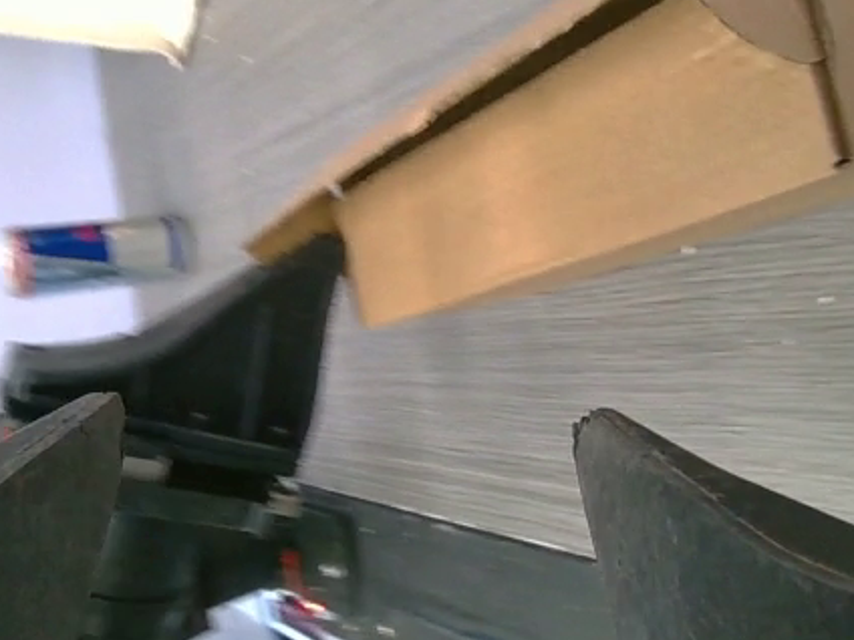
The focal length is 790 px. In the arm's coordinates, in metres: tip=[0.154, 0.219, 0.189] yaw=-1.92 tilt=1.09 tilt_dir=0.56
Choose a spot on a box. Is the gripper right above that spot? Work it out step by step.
Box: pixel (782, 59)
Going straight down, the gripper lands at: (824, 297)
Offset right in the image ≈ 0.028 m (measured in the arm's xy plane; from this camera angle, the point appears left of the landing spot)
Offset up in the image ≈ 0.068 m
Image right, in the arm's axes = (cos(yaw), sin(yaw)) = (cos(-1.92), sin(-1.92)) = (-0.342, -0.940)
Image up, in the arm's axes = (-sin(yaw), cos(yaw)) = (0.940, -0.342)
Move = offset right · image right + offset up · image up = 0.028 · (-0.342, -0.940) + 0.068 · (0.940, -0.342) = (0.054, -0.050) m
Target = tip + move = (0.154, 0.219) + (0.054, -0.050) = (0.208, 0.169) m
Distance to move = √(0.054² + (-0.050)²) = 0.074 m
Lined up (within 0.02 m)? 0.074 ≥ 0.02, so no
